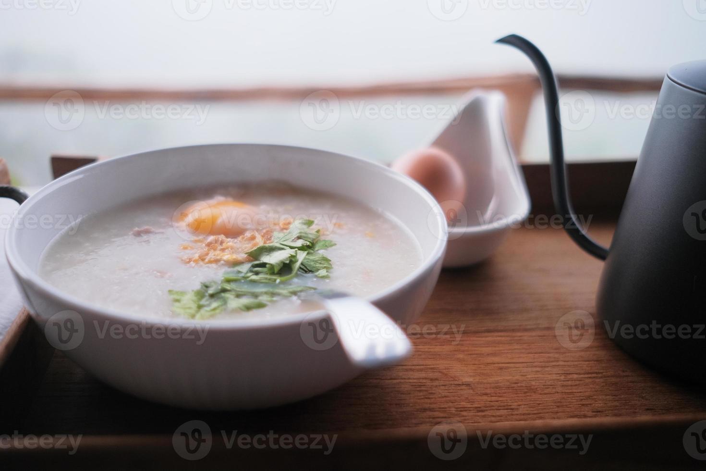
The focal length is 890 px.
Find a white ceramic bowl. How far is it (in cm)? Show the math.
Pixel: (225, 341)
Opposite edges: (27, 303), (443, 254)
Apparent size = sqrt((443 - 27)**2 + (303 - 254)**2) = 419 px
Physical size ~ 15.2 cm
Depth = focal length * physical size / apparent size = 890 * 15.2 / 419 = 32.3 cm
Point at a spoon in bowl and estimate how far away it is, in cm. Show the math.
Pixel: (360, 329)
Opposite edges: (306, 292), (405, 357)
Apparent size = sqrt((405 - 306)**2 + (357 - 292)**2) = 118 px
Physical size ~ 3.9 cm
Depth = focal length * physical size / apparent size = 890 * 3.9 / 118 = 29.4 cm
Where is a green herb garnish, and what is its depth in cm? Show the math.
Pixel: (261, 272)
Opposite edges: (175, 312), (332, 241)
Apparent size = sqrt((332 - 175)**2 + (312 - 241)**2) = 172 px
Physical size ~ 7.1 cm
Depth = focal length * physical size / apparent size = 890 * 7.1 / 172 = 36.7 cm
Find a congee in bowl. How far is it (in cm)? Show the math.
Pixel: (228, 252)
Opposite edges: (42, 260), (417, 243)
Apparent size = sqrt((417 - 42)**2 + (260 - 243)**2) = 375 px
Physical size ~ 16.5 cm
Depth = focal length * physical size / apparent size = 890 * 16.5 / 375 = 39.2 cm
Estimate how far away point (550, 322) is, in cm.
42.5
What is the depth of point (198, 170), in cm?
45.8
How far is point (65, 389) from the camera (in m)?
0.355
